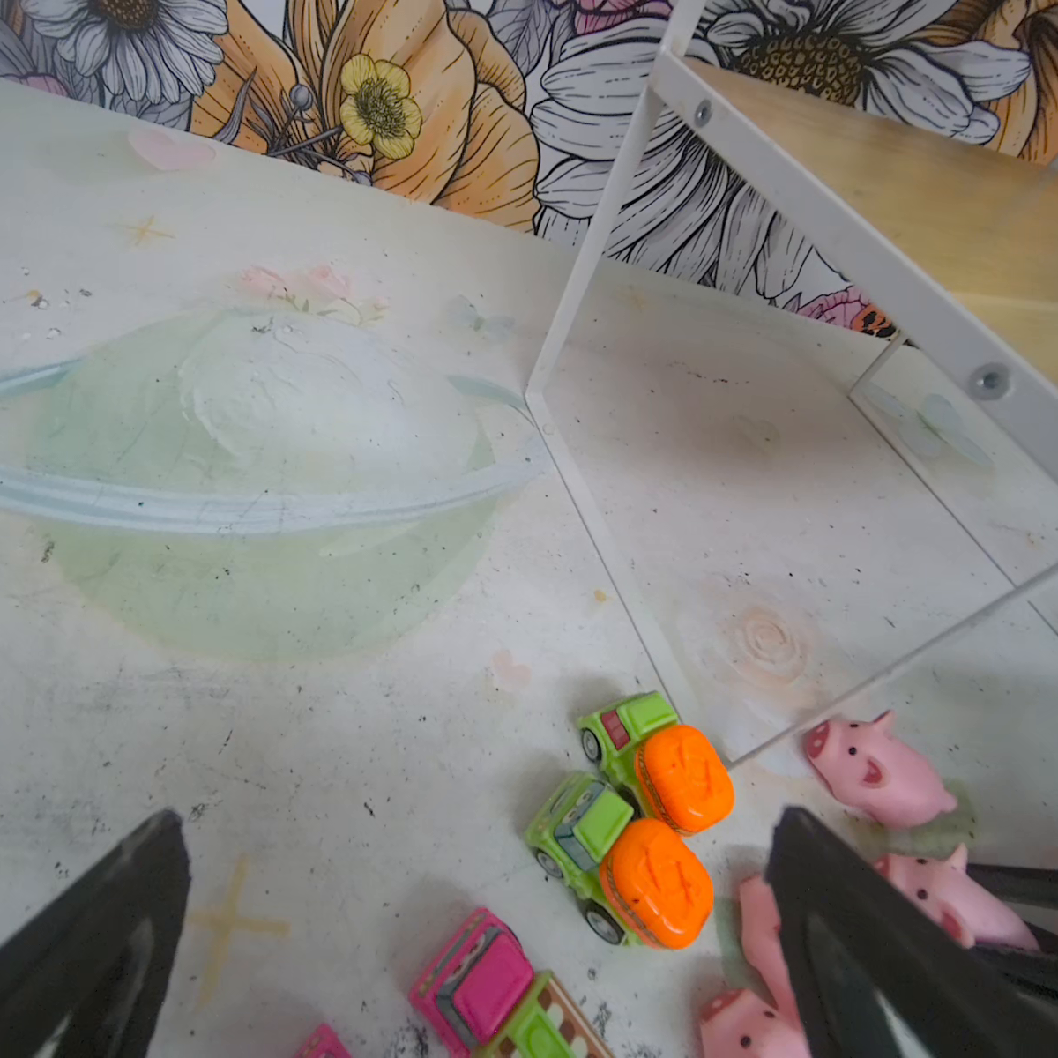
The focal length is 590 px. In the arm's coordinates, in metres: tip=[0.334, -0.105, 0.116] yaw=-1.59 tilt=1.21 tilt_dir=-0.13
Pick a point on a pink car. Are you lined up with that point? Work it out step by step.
Pink car: at (471, 986)
Spot straight below the gripper: (372, 954)
Offset right in the image ≈ 0.022 m
Offset up in the image ≈ -0.009 m
Image right, in the arm's axes = (cos(yaw), sin(yaw)) = (cos(-1.59), sin(-1.59)) = (-0.019, -1.000)
Image up, in the arm's axes = (-sin(yaw), cos(yaw)) = (1.000, -0.019)
Move = offset right × image right + offset up × image up = 0.022 × (-0.019, -1.000) + (-0.009) × (1.000, -0.019) = (-0.009, -0.022) m
Target = tip + move = (0.334, -0.105) + (-0.009, -0.022) = (0.325, -0.127) m
Length of the move = √((-0.009)² + (-0.022)²) = 0.024 m
Lined up (within 0.02 m)? 0.024 ≥ 0.02, so no
